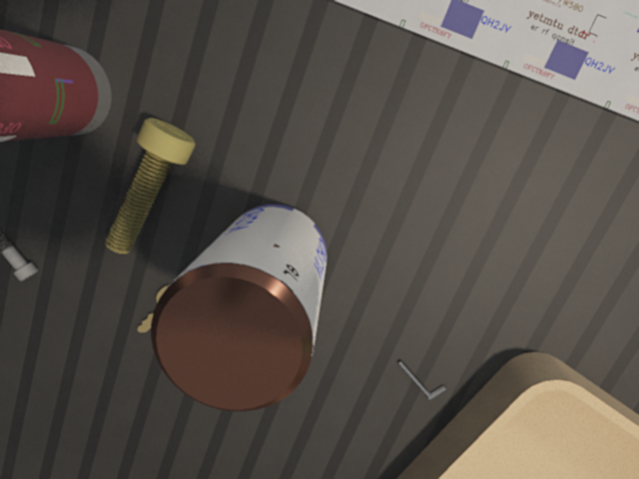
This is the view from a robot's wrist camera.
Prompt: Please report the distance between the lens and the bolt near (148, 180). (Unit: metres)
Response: 0.264 m

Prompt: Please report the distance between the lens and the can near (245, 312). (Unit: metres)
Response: 0.173 m

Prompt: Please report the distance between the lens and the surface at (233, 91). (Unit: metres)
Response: 0.269 m

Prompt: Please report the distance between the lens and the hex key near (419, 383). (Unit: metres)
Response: 0.311 m

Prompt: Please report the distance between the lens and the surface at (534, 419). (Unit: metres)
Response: 0.313 m

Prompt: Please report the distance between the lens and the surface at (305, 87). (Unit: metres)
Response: 0.265 m

